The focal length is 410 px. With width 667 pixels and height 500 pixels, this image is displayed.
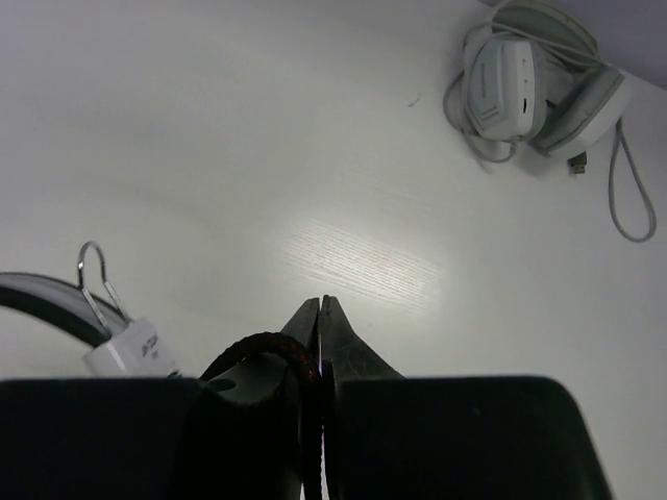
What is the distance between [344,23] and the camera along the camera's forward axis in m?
0.49

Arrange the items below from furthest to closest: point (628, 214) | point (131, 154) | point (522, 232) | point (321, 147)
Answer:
1. point (628, 214)
2. point (522, 232)
3. point (321, 147)
4. point (131, 154)

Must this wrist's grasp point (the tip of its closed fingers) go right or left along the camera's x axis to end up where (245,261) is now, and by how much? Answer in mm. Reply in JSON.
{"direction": "left", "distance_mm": 84}

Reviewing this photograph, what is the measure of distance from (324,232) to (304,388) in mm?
354

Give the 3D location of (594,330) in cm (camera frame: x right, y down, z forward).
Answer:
(30.1, 9.0, 47.4)

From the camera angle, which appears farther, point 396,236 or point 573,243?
point 573,243

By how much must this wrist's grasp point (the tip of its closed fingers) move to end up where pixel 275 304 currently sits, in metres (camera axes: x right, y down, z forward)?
(-0.054, 0.032, 0.257)

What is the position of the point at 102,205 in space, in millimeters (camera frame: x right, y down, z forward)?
(-223, -45, 391)

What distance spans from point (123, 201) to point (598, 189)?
0.56 metres

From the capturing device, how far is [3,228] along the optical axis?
0.37 metres

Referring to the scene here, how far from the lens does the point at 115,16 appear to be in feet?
1.42

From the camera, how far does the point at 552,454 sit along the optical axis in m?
0.03

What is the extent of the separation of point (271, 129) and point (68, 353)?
29.0 cm

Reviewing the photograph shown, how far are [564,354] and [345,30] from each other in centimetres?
45.4

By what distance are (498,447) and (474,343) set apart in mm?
440

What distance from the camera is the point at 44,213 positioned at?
379 millimetres

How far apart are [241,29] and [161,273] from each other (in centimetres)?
28.7

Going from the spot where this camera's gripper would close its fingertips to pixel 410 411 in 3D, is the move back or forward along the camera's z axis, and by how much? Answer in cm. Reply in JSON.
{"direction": "back", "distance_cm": 11.7}

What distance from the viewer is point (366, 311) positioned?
0.42m

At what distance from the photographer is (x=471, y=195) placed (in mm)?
478

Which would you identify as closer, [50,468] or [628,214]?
[50,468]

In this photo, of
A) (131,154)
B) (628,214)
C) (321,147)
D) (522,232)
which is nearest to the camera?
(131,154)

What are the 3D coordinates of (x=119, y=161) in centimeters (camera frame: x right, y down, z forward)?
(-21.3, -9.0, 40.3)

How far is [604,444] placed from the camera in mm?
447

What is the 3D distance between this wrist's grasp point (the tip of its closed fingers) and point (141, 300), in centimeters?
29.1

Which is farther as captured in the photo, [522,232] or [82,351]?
[522,232]

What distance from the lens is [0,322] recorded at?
0.35 m
